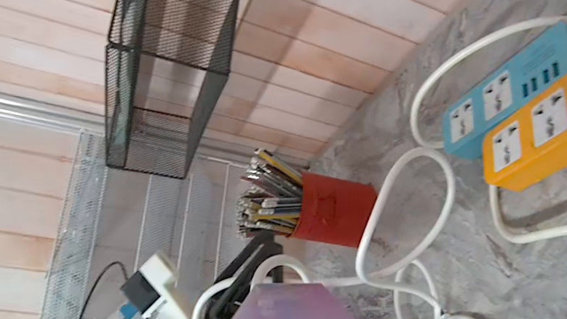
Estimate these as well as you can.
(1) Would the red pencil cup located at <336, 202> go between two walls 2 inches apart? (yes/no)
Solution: no
